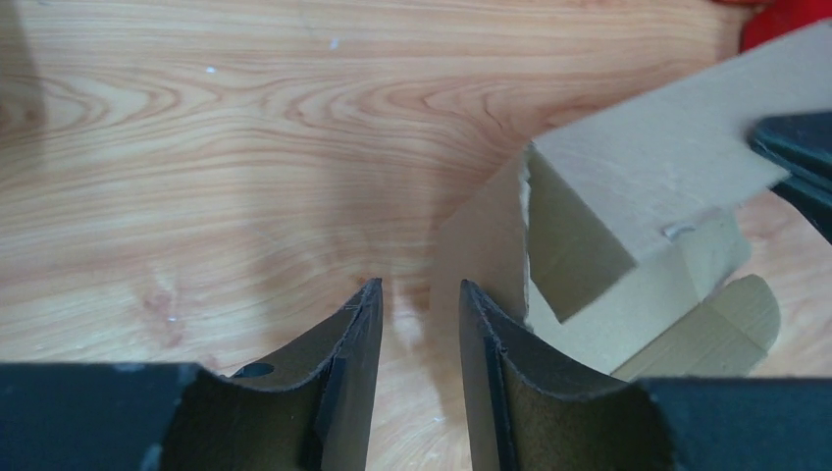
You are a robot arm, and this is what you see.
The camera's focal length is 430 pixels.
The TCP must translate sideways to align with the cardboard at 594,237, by 5.0 cm to the right.
